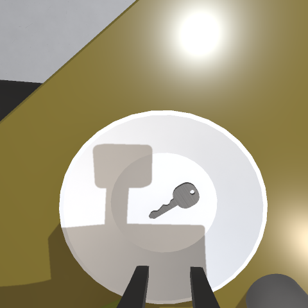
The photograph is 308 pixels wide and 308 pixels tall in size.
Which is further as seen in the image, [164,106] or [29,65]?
[29,65]

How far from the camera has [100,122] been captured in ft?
0.680

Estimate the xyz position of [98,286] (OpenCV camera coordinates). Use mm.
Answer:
(-47, 113, 238)

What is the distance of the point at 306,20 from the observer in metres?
0.184

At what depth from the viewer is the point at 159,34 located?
0.192 meters

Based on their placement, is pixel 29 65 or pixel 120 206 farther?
pixel 29 65

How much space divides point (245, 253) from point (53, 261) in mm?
157

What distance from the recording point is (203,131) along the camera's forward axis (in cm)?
18.6

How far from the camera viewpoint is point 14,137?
213mm

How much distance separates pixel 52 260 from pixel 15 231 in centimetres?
3.8

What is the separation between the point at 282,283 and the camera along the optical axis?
21.4cm

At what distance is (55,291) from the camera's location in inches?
9.49

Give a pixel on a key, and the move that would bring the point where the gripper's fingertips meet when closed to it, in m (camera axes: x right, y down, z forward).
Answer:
(179, 200), offset (0.013, -0.015, 0.092)

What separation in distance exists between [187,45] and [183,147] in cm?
7.2

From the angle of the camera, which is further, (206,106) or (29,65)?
(29,65)

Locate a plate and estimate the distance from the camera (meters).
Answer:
(146, 181), 0.211 meters

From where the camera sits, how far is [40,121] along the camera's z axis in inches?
8.24

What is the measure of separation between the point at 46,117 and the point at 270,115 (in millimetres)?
167

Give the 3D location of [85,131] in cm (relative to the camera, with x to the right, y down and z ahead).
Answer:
(-5.2, -1.7, 20.9)
